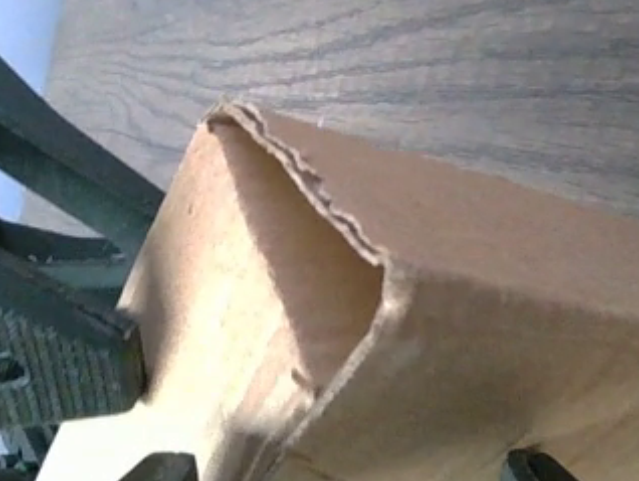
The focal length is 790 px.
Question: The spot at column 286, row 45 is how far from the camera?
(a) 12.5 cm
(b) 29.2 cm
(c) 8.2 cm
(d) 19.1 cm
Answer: b

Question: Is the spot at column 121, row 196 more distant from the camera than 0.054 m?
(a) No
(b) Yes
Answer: b

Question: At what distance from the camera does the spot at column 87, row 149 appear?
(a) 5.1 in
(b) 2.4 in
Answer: a

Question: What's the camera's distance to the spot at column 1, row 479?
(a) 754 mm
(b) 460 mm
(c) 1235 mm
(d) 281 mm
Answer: b

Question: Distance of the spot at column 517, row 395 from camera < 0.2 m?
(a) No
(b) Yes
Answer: b

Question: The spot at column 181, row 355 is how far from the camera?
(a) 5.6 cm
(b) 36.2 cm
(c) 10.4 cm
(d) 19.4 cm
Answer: c

